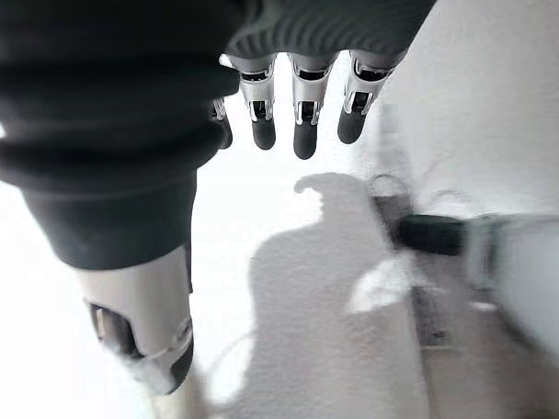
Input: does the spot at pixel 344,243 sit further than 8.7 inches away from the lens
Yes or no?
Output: Yes.
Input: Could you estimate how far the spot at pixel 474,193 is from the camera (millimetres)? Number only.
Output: 573
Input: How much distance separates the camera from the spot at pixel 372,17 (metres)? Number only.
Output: 0.081
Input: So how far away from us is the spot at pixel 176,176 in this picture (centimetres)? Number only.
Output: 7.3
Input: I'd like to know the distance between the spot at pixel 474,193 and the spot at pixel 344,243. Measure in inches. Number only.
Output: 14.8
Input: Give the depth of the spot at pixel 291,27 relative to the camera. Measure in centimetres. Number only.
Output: 8.0
